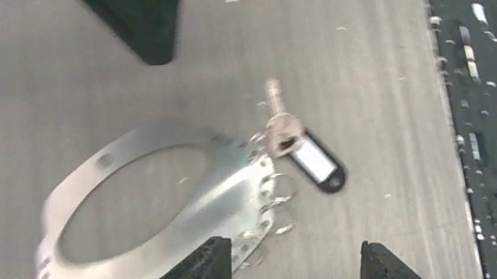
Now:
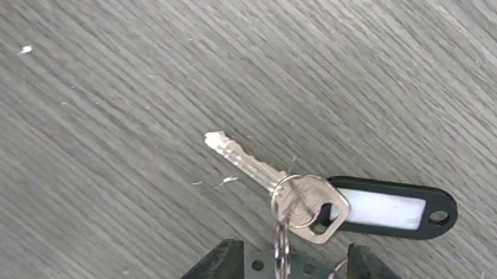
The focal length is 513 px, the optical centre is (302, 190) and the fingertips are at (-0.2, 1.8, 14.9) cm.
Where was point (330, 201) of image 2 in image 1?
[296, 138]
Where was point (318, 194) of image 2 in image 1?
[293, 130]
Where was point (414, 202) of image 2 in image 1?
[330, 164]
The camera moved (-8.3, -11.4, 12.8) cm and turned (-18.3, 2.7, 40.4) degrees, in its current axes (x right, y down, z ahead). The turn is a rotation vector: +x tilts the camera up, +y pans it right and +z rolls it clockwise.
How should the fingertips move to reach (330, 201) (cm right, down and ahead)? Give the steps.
In image 1: (296, 138)
Lens distortion: small
With the camera's turn undone = (296, 138) rotated by (18.3, -2.7, -40.4) degrees = (178, 2)
Parallax in y = 2 - 201 = -199 px
Pixels from centre = 2 - 190 = -188 px
Depth = (focal length * move down - pixels from centre * move ahead) / parallax = (513 * (-11.4) - (-188) * 12.8) / (-199) = (-5848.2 - (-2406.4)) / (-199) = -3441.8 / (-199) = 17.3 cm
Right of the camera = (x - centre x) * depth / focal length = (330 - 302) * 17.3 / 513 = 0.9 cm
Down from the camera = (y - centre y) * depth / focal length = (201 - 190) * 17.3 / 513 = 0.4 cm
Offset = (right, down, depth) - fingertips = (0.9, 0.4, 17.3) - (-0.2, 1.8, 14.9) = (1.1, -1.4, 2.4) cm
If I closed now, would that point be between the fingertips? no
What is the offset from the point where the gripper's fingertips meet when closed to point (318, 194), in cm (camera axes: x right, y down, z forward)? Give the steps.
In image 1: (293, 130)
Lens distortion: small
With the camera's turn undone = (293, 130) rotated by (18.3, -2.7, -40.4) degrees = (169, -3)
Parallax in y = -3 - 194 = -197 px
Pixels from centre = -3 - 190 = -193 px
Depth = (focal length * move down - pixels from centre * move ahead) / parallax = (513 * (-11.4) - (-193) * 12.8) / (-197) = (-5848.2 - (-2470.4)) / (-197) = -3377.8 / (-197) = 17.1 cm
Right of the camera = (x - centre x) * depth / focal length = (318 - 302) * 17.1 / 513 = 0.5 cm
Down from the camera = (y - centre y) * depth / focal length = (194 - 190) * 17.1 / 513 = 0.1 cm
Offset = (right, down, depth) - fingertips = (0.5, 0.1, 17.1) - (-0.2, 1.8, 14.9) = (0.7, -1.7, 2.2) cm
If I closed now, would that point be between the fingertips? no
